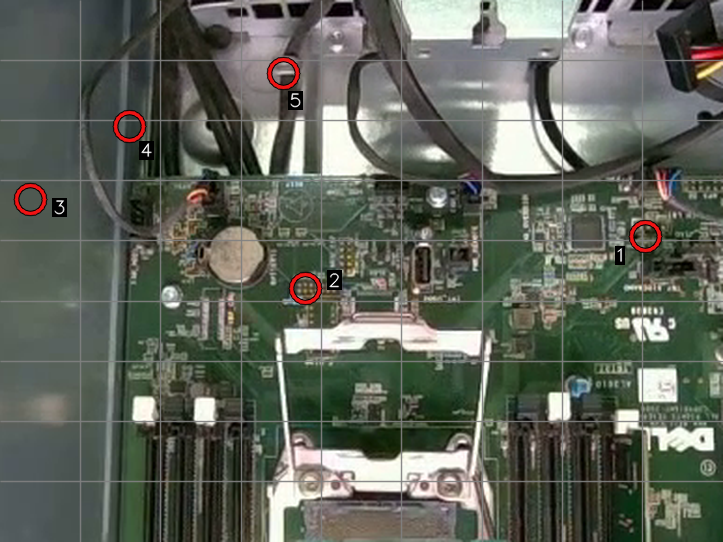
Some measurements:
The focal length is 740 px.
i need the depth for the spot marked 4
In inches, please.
10.7 inches
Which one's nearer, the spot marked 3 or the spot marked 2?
the spot marked 3
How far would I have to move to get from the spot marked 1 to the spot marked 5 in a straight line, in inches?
5.8 inches
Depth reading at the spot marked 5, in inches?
11.3 inches
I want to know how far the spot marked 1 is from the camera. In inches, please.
10.2 inches
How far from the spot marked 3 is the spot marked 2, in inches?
3.8 inches
